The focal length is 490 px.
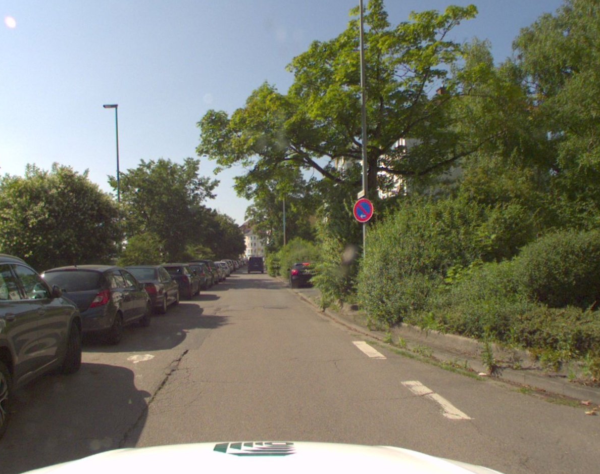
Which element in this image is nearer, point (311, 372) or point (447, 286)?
point (311, 372)

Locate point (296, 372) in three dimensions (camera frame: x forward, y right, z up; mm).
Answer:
(6554, -88, -1798)

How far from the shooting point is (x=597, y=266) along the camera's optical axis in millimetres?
7069

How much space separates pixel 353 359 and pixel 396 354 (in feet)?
2.83

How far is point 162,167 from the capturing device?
2986 centimetres

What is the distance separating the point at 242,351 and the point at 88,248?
6.77m

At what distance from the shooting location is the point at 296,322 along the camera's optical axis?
39.6 feet

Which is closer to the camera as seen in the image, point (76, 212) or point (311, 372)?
point (311, 372)

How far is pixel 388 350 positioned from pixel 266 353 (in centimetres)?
203

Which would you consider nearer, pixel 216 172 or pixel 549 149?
pixel 216 172

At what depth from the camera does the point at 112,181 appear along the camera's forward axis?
102 ft

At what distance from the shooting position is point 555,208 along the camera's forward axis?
72.2ft

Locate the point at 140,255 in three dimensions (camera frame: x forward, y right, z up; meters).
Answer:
(26.23, -8.95, -1.03)

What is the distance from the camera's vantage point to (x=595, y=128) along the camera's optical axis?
21139mm

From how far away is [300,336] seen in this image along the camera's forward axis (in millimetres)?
9701

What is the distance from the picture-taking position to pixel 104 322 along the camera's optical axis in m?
8.30

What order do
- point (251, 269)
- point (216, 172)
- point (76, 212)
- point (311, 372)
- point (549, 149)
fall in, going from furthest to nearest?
point (251, 269) > point (549, 149) > point (216, 172) > point (76, 212) > point (311, 372)

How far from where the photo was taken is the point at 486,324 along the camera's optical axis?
6.87 metres

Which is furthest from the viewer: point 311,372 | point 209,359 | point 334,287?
point 334,287

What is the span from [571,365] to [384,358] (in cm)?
242

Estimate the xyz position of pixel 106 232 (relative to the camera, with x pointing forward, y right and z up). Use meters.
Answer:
(13.04, -5.43, 0.13)

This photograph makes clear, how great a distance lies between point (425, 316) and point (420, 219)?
3.01 metres

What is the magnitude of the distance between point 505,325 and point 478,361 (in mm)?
627
